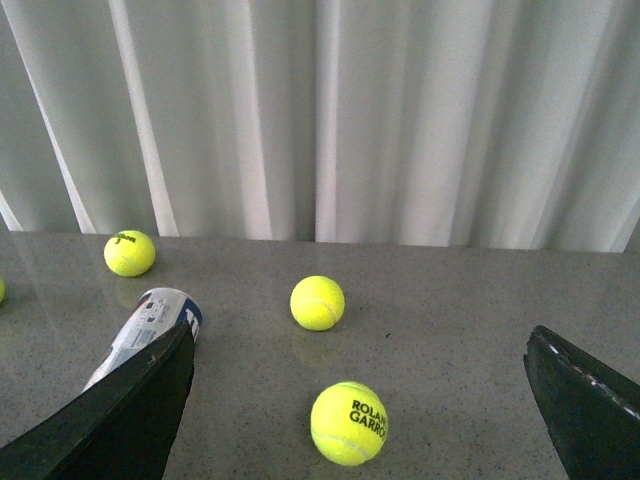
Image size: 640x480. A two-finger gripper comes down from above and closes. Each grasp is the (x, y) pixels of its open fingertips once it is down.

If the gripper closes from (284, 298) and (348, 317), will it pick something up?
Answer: Yes

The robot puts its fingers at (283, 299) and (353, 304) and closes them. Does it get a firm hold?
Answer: Yes

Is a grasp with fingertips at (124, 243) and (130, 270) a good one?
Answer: Yes

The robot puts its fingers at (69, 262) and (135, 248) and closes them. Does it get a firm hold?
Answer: No

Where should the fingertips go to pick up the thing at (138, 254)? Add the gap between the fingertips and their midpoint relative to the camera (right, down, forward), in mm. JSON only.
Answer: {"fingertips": [[101, 260], [158, 250]], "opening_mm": 79, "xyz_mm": [-284, 16, 593]}

